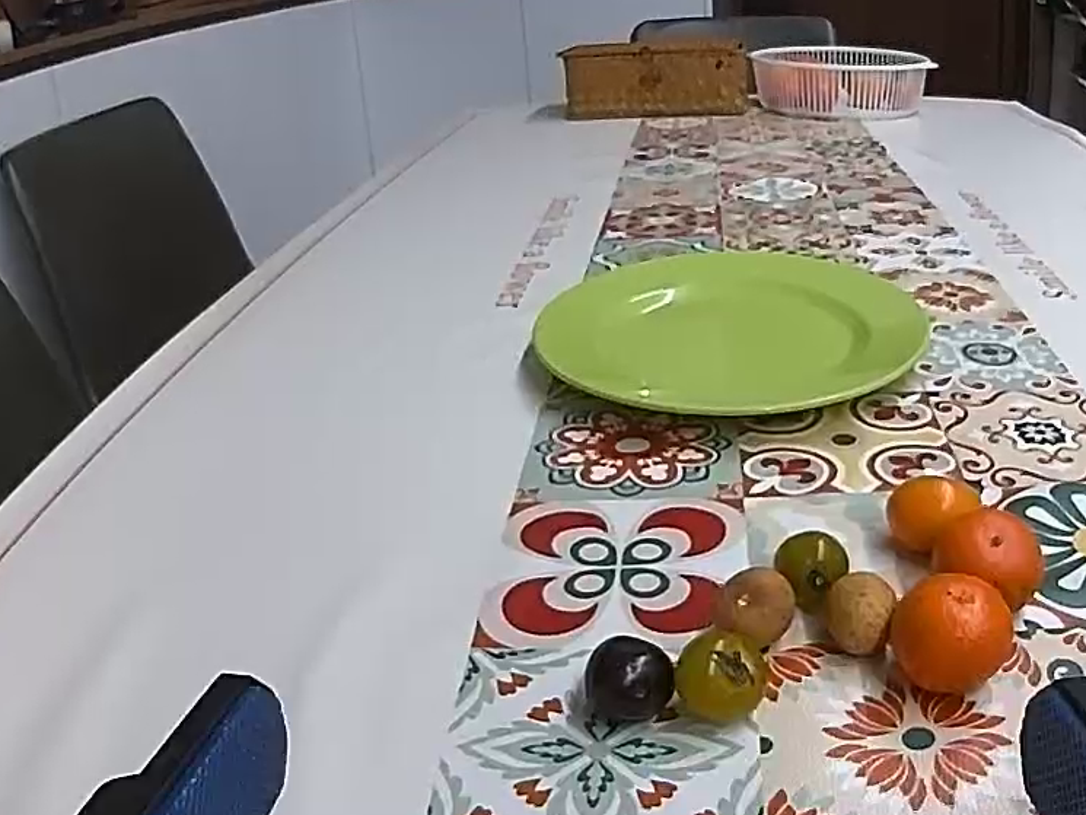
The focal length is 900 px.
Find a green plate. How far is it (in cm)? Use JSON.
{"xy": [716, 336], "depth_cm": 51.0}
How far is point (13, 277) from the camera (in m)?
0.90
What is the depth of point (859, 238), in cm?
67.4
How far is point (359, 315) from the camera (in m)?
0.59
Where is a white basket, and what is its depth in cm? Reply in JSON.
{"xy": [821, 79], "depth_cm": 108.7}
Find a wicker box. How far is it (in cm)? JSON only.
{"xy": [610, 79], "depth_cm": 116.2}
